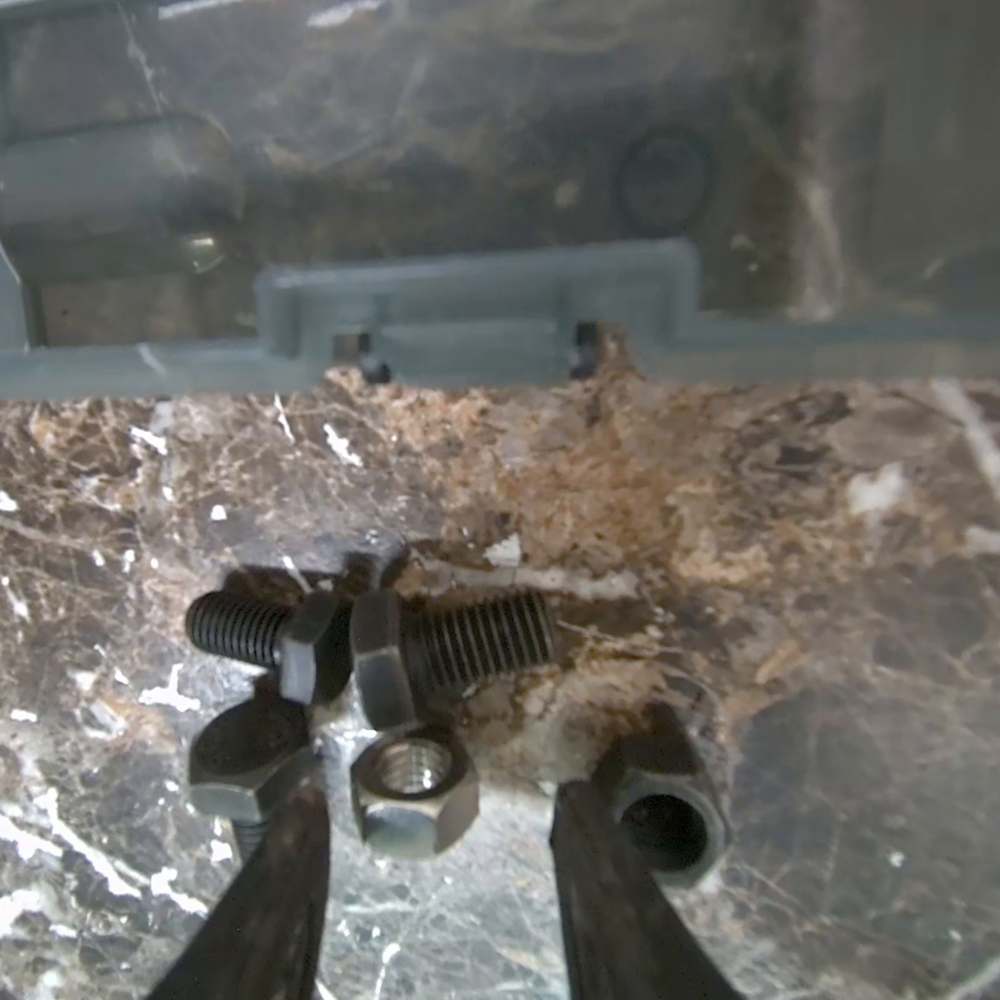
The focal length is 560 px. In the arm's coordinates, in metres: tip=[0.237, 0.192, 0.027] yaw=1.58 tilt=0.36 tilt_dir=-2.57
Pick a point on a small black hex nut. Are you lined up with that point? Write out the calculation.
Small black hex nut: at (415, 802)
Spot straight below the gripper: (444, 817)
Gap right in the picture ≈ -0.005 m
Gap up in the picture ≈ 0.003 m
Picture right, in the arm's axes = (cos(yaw), sin(yaw)) = (cos(1.58), sin(1.58)) = (-0.009, 1.000)
Picture up, in the arm's axes = (-sin(yaw), cos(yaw)) = (-1.000, -0.009)
Move = gap right × picture right + gap up × picture up = -0.005 × (-0.009, 1.000) + 0.003 × (-1.000, -0.009) = (-0.003, -0.005) m
New position = tip + move = (0.237, 0.192) + (-0.003, -0.005) = (0.234, 0.187) m
Length of the move = √((-0.003)² + (-0.005)²) = 0.006 m
Lined up (within 0.02 m)? 0.006 < 0.02, so yes
